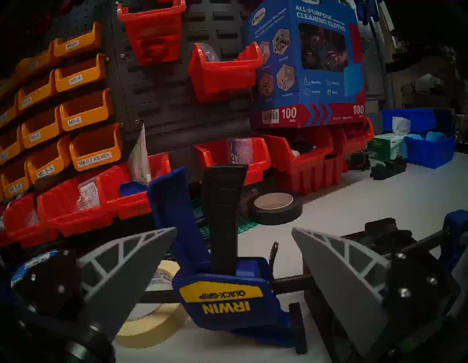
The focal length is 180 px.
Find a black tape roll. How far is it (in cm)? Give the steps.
Pixel: (269, 209)
Edge pixels: (249, 212), (302, 204)
Span in the image = √((302 − 249)² + (212 − 204)²) = 54 px
Actual span ≈ 10.0 cm
Distance = focal length × actual span ÷ span in the image = 180 × 10.0 ÷ 54 = 33.3 cm
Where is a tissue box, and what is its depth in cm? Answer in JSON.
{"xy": [311, 76], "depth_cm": 25.7}
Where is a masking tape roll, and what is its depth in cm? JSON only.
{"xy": [145, 332], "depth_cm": 13.7}
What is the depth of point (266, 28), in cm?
27.6
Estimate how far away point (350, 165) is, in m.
0.51
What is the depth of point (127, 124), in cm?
36.9
